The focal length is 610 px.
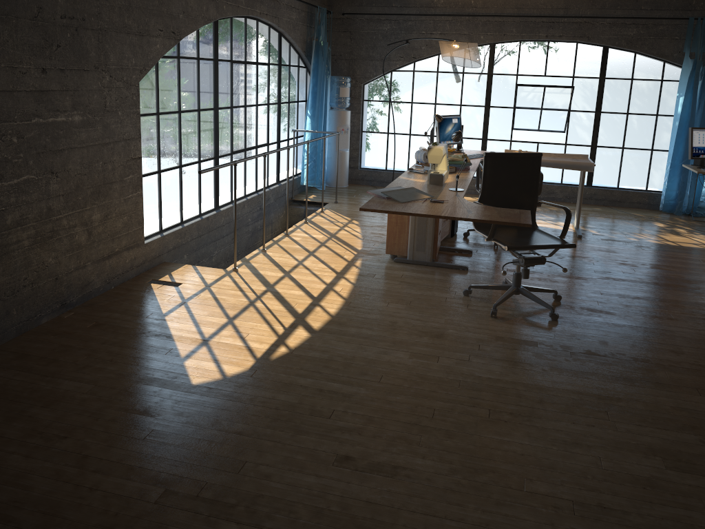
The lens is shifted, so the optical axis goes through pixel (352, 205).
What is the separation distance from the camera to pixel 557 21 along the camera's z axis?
7.45 m

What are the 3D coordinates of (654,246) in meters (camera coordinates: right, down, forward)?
(2.88, 0.40, 5.81)

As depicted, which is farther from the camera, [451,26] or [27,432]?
[451,26]

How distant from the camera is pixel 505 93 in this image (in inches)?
823

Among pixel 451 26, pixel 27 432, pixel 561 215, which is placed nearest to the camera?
pixel 27 432

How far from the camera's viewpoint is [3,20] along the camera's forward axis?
308 centimetres

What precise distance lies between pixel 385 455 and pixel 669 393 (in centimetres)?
156

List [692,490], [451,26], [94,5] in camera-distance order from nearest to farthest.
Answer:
[692,490], [94,5], [451,26]

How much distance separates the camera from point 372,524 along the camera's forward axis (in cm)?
206

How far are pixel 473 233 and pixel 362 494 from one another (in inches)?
160

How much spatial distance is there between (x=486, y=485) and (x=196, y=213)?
75.4 feet

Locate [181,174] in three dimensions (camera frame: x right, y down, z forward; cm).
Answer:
(-141, -25, 500)

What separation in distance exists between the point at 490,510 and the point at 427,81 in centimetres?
2229

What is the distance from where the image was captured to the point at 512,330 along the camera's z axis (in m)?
3.70

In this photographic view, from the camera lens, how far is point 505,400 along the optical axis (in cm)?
289

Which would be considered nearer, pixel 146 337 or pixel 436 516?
pixel 436 516

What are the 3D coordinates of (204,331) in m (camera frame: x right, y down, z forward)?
(-0.86, 0.73, 3.52)

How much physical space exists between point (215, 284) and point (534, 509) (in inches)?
107

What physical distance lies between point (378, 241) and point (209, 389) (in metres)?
2.92

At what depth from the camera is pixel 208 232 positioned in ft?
17.8

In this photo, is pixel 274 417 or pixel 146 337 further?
pixel 146 337

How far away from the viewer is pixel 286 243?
5411mm

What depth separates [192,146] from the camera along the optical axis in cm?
3055
